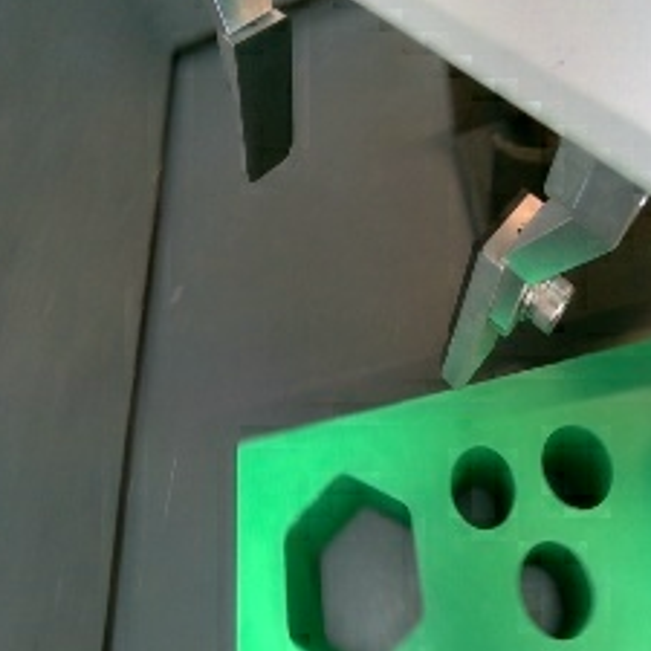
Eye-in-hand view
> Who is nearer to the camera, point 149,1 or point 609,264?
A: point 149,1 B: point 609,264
B
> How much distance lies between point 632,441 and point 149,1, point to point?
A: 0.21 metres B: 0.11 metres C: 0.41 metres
C
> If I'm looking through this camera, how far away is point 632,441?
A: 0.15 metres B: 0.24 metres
A
